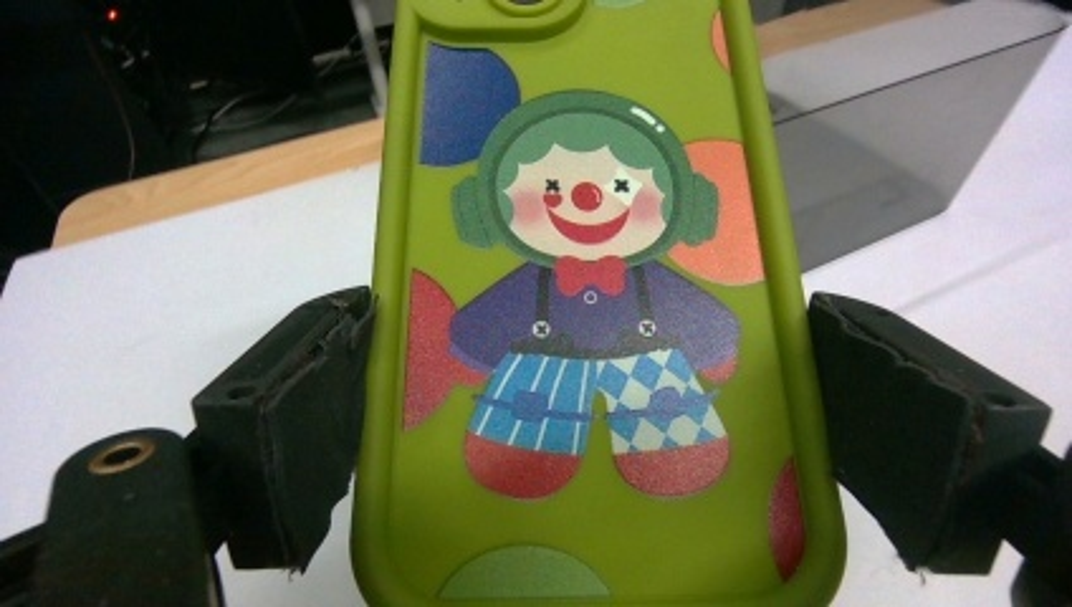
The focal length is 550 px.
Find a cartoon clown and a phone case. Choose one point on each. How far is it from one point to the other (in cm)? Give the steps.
Cartoon clown: pixel (585, 196), depth ≈ 9.5 cm
Phone case: pixel (592, 461), depth ≈ 8.3 cm
Offset across the image ≈ 4.3 cm
Depth offset = 9.5 - 8.3 = 1.2 cm
Total distance = √(offset across the image² + depth offset²) = √(4.3² + 1.2²) = 4.5 cm
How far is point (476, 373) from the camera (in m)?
0.087
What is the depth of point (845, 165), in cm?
23.0
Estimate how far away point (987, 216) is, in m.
0.299
